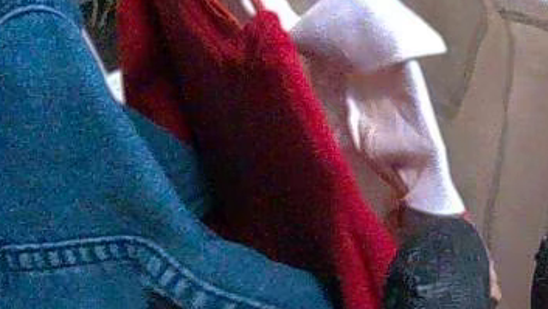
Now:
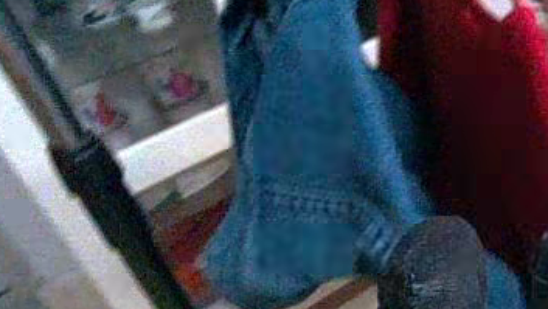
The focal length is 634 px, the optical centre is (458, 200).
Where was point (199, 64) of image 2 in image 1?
out of view
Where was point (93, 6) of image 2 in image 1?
out of view
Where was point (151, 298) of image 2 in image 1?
out of view
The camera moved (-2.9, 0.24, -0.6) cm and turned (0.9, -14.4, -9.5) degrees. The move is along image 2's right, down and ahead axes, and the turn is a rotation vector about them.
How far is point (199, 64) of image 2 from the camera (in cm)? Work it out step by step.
In image 1: out of view, so can't triangulate
Estimated depth ≈ 90.1 cm
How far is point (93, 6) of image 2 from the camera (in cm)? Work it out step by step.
In image 1: out of view, so can't triangulate
Estimated depth ≈ 81.0 cm
